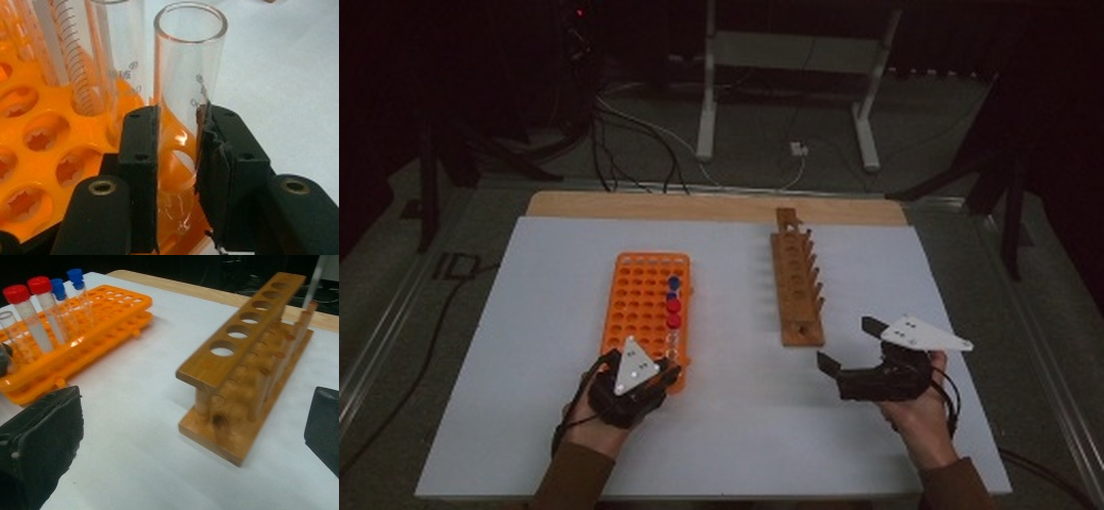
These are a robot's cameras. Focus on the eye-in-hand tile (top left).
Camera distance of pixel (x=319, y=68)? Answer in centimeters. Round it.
21 cm.

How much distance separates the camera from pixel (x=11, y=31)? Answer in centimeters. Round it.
14 cm.

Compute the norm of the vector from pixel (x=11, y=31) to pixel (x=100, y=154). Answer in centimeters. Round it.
7 cm.

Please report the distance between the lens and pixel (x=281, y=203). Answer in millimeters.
66 mm.

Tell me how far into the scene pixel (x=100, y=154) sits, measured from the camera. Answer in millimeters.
118 mm.

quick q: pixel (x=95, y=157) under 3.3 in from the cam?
No.

